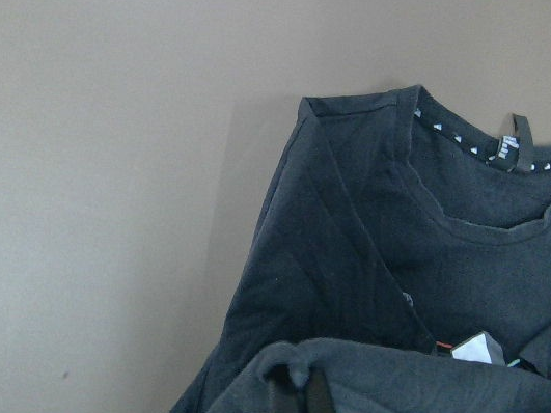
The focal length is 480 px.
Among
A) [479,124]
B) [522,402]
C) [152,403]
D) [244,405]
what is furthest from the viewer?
[479,124]

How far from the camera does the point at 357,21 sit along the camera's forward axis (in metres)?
0.362

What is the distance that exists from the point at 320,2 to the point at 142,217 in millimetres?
201

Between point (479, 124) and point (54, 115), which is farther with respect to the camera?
point (479, 124)

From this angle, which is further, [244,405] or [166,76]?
[166,76]

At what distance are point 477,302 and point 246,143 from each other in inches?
7.81

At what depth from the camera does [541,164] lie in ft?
1.246

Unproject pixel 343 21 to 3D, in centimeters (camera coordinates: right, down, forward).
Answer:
(5.0, -13.5, 35.9)

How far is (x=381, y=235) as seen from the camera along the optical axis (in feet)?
1.070

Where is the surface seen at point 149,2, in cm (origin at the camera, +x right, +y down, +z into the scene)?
(-8.5, -13.7, 32.6)

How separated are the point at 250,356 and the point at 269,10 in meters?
0.242

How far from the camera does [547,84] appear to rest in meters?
0.391

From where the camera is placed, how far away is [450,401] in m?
0.184

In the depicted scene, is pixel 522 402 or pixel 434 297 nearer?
pixel 522 402

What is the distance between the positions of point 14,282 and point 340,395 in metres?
0.217

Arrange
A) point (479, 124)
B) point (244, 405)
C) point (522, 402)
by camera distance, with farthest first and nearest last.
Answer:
point (479, 124) → point (522, 402) → point (244, 405)

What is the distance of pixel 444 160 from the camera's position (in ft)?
1.152

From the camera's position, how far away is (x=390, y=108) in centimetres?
33.1

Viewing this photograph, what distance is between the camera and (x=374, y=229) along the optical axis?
1.062 ft

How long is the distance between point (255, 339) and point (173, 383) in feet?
0.314

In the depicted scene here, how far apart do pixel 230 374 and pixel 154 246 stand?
0.382ft

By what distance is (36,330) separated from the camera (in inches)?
11.24

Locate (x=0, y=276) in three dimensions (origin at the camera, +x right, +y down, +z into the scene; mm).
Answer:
(-166, 42, 285)
